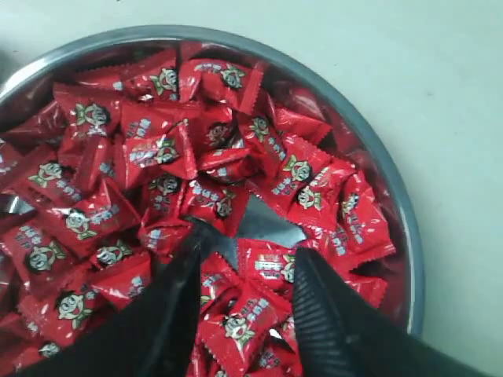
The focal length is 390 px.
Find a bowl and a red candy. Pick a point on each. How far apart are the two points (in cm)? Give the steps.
Bowl: pixel (301, 89), depth ≈ 20.4 cm
Red candy: pixel (231, 84), depth ≈ 19.0 cm
Difference across the image ≈ 3.6 cm
Depth difference = 20.4 - 19.0 = 1.4 cm
Straight-line distance = √(difference across the image² + depth difference²) = √(3.6² + 1.4²) = 3.9 cm
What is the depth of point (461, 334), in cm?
22.1
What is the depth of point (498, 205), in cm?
23.6
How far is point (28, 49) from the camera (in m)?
0.223
